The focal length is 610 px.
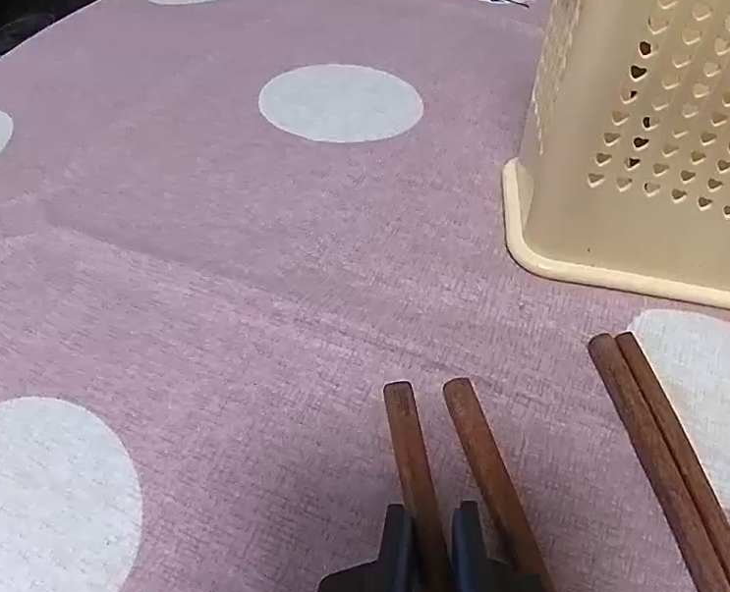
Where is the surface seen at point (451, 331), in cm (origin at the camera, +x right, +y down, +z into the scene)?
(2.4, 1.0, 16.5)

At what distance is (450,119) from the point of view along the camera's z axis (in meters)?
0.241

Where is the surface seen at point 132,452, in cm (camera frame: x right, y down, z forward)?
(-5.7, 3.6, 13.5)

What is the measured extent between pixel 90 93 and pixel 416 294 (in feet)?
0.627

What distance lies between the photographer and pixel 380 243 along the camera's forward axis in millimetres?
187

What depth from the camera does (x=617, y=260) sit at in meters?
0.176

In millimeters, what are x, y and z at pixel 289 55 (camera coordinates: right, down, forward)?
(-39, -118, 277)

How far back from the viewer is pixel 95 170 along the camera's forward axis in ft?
0.691

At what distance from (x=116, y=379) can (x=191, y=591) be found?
61 millimetres

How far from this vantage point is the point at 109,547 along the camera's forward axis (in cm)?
11.9

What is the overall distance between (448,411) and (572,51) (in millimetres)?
97

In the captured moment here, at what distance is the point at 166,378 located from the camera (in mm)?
150

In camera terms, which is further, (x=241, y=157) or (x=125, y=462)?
(x=241, y=157)

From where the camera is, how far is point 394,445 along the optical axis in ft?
0.458

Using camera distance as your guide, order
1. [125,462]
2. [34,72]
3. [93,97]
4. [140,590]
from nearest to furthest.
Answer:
1. [140,590]
2. [125,462]
3. [93,97]
4. [34,72]

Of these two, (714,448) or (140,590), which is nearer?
(140,590)

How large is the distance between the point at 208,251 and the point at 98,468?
7.6 centimetres

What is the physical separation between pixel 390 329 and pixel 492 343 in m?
0.028

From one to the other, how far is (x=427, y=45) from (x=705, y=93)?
190 mm

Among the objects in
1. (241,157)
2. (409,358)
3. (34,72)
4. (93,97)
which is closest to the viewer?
(409,358)

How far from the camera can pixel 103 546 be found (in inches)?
4.67

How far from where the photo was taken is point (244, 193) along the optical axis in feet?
0.661
